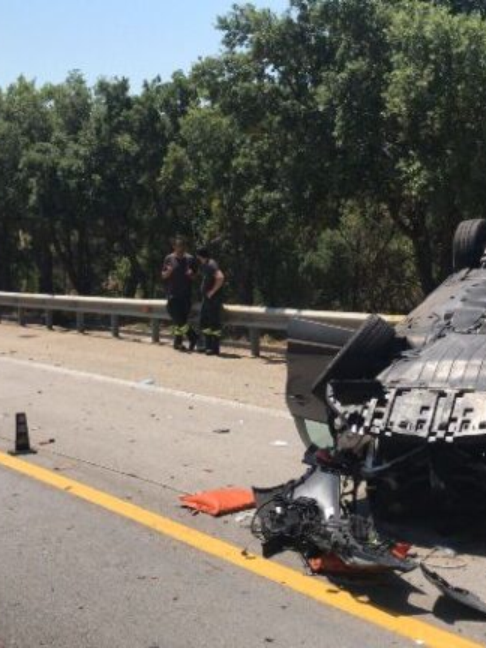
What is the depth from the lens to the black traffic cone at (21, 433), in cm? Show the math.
Edge pixels: (16, 412), (25, 454)
Real size parallel to the image plane ~ 36.6 cm
Size in the image = sqrt((25 - 16)**2 + (454 - 412)**2) = 43 px
Focal length ~ 990 px
Distance = focal length * real size / size in the image = 990 * 36.6 / 43 = 842.7 cm
